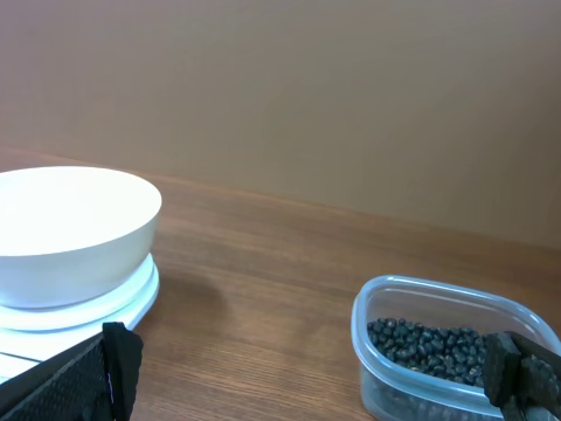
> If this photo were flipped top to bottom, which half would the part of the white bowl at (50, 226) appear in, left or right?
left
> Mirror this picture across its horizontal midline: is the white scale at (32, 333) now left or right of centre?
left
